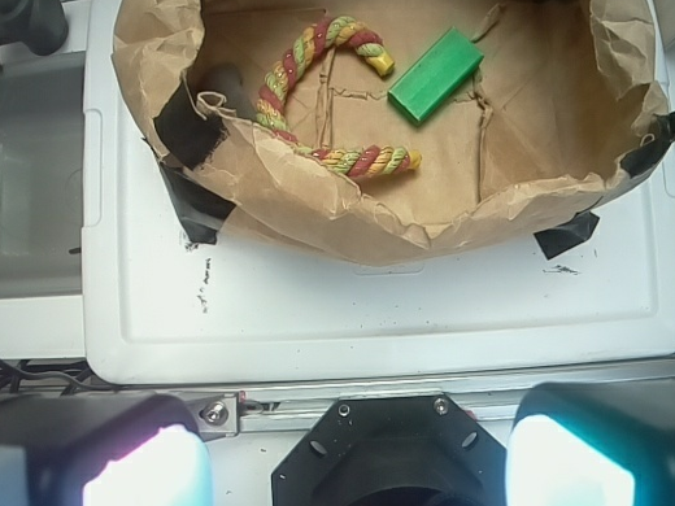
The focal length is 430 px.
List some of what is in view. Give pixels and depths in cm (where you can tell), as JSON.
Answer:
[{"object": "block", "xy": [434, 74], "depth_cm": 27.6}, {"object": "rope", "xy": [303, 49]}]

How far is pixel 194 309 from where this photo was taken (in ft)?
0.916

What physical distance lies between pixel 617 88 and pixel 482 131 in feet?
0.297

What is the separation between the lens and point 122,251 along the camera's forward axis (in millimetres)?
285

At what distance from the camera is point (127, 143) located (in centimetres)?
29.2

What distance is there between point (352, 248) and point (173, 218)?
0.530ft

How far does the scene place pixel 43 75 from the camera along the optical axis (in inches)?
12.12

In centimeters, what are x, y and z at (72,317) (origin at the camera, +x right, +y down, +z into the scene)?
(-18.2, 4.4, 28.6)

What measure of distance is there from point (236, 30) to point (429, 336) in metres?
0.242

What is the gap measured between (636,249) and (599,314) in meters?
0.051

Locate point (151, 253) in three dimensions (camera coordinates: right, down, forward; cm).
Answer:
(-12.4, 0.0, 28.4)

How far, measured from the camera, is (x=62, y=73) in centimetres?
30.7

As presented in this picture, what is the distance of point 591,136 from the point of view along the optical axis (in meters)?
0.265

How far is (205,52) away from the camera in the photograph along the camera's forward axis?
0.946 feet

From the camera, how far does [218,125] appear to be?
16.4cm

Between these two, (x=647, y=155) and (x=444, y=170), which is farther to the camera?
(x=444, y=170)
